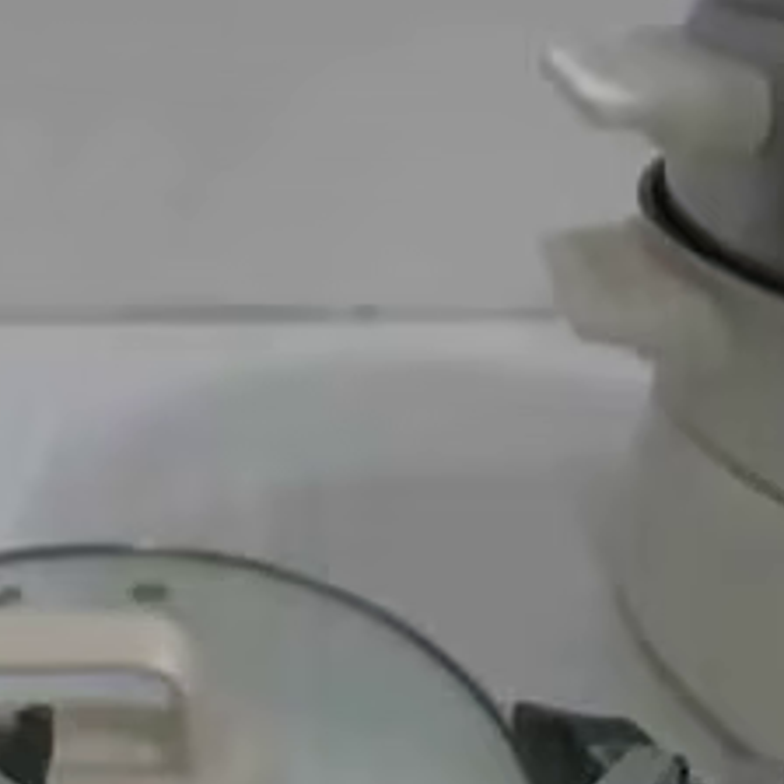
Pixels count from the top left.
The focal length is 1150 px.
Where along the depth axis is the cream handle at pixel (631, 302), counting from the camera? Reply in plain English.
Around 32.5 centimetres.
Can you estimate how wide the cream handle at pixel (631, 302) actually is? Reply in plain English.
Somewhere near 3.2 centimetres.
